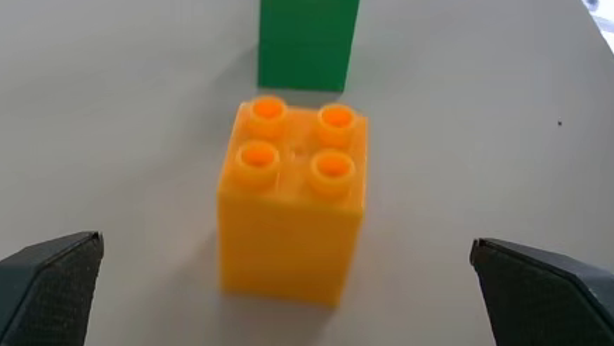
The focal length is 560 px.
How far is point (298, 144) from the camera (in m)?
0.147
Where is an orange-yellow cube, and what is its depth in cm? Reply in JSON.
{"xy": [292, 182], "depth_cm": 13.9}
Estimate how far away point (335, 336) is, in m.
0.155
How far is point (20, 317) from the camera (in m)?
0.067
